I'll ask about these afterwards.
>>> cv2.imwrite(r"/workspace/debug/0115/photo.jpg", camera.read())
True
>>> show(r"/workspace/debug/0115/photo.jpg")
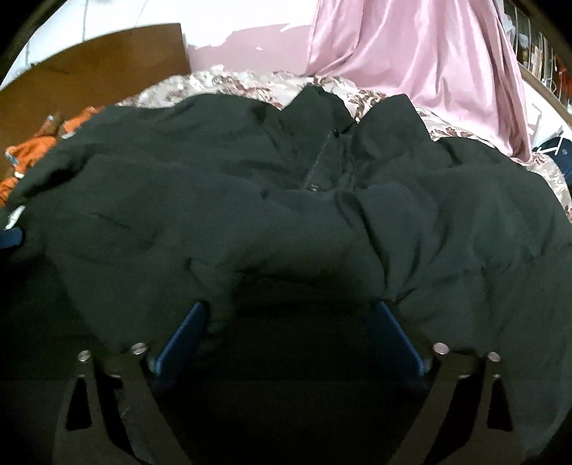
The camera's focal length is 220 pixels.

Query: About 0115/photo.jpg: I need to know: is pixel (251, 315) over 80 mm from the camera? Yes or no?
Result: Yes.
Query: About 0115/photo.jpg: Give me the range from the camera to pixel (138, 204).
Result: The camera is 143 mm from pixel (138, 204).
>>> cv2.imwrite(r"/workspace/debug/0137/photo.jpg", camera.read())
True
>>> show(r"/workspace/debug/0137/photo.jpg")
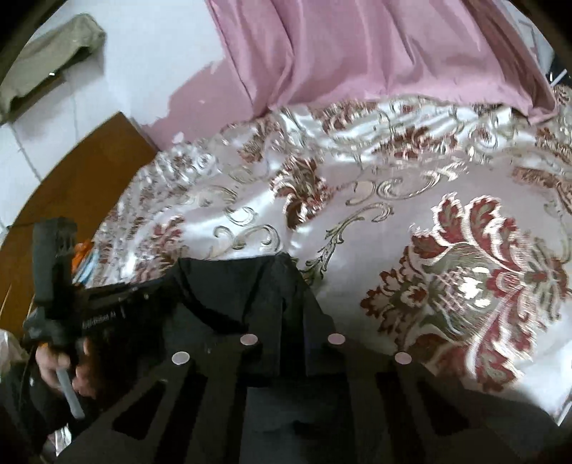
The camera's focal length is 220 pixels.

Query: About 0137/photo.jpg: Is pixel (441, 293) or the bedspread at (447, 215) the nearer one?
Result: Pixel (441, 293) is closer.
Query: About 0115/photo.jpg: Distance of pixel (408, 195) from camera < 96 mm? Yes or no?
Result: No.
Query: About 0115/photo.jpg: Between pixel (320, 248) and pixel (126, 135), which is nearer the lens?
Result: That's pixel (320, 248).
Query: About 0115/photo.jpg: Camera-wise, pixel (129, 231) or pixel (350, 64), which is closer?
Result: The closer one is pixel (129, 231).
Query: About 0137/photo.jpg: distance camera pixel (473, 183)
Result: 142 mm, roughly.
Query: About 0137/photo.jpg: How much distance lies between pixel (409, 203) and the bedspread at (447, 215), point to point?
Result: About 40 mm, straight-line.
